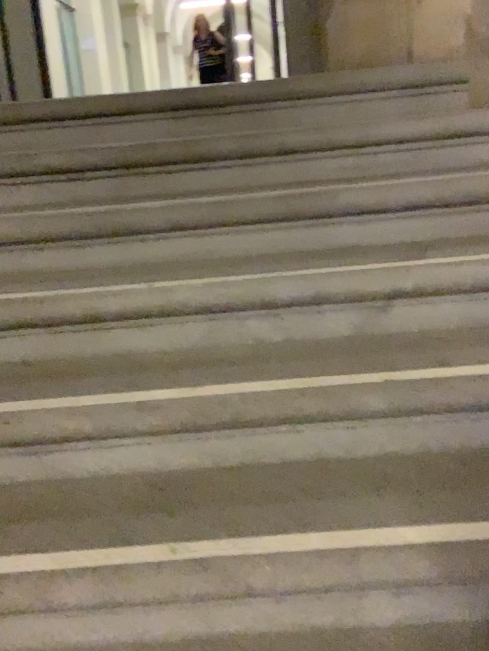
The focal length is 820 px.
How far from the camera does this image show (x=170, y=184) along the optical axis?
227 cm

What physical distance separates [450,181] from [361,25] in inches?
37.2

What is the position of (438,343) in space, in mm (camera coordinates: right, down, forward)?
(407, 39, 1719)

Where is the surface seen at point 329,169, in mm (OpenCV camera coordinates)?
(240, -439, 2307)

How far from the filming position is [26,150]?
2490 mm

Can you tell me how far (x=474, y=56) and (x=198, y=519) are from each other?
1670 millimetres

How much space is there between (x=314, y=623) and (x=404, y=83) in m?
1.84

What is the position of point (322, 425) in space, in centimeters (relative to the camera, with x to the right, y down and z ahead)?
(15, 19, 154)

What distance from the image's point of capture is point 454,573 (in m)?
1.26

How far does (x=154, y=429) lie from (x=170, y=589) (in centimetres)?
35

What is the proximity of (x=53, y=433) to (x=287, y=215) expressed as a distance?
876 millimetres

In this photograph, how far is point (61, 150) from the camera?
2.48m

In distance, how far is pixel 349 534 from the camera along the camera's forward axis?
1266 mm

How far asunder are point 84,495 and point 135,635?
29 centimetres

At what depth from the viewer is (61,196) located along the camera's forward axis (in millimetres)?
2228

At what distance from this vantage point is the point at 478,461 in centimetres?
150

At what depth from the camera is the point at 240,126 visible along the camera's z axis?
245 centimetres

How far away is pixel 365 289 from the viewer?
5.91 ft
